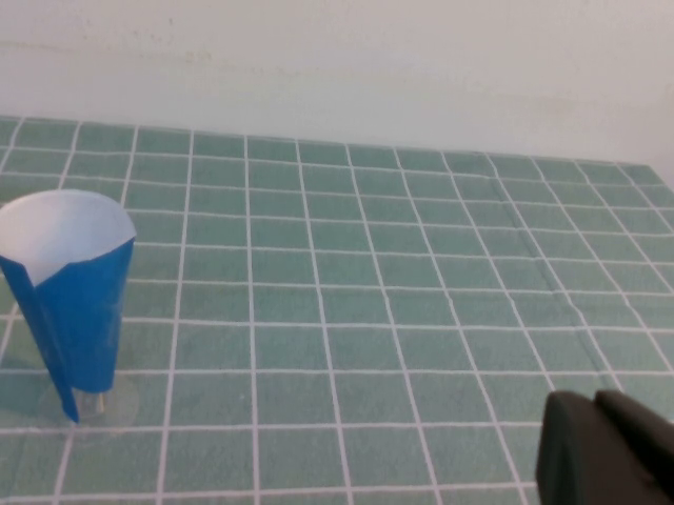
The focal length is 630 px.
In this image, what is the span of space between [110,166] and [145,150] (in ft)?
0.131

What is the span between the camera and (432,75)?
61.1 cm

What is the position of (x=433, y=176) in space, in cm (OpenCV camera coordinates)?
(10.2, -8.4, 62.6)

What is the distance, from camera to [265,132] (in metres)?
0.626

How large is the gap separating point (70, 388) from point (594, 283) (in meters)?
0.415

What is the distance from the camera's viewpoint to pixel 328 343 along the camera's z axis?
0.433 m

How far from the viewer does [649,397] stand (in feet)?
1.471

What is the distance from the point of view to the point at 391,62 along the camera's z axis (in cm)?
59.7

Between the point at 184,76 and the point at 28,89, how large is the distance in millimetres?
136

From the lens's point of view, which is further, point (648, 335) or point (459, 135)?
point (459, 135)

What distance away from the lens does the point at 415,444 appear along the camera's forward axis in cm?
38.4

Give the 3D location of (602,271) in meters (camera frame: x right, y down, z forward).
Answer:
(0.236, 0.009, 0.552)

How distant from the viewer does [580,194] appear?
25.50 inches

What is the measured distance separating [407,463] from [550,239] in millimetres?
291

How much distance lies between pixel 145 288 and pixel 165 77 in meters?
0.229

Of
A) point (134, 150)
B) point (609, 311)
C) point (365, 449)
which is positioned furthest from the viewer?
point (134, 150)

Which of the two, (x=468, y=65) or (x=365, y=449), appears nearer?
(x=365, y=449)

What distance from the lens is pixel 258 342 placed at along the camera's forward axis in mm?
423

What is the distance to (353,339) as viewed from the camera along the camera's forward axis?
1.443ft

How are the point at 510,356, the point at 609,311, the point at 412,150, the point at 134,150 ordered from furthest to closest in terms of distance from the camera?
the point at 412,150, the point at 134,150, the point at 609,311, the point at 510,356

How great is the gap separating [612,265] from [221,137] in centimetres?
37.6

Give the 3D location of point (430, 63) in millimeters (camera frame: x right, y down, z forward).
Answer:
(95, -187, 603)

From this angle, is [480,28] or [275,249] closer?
[275,249]
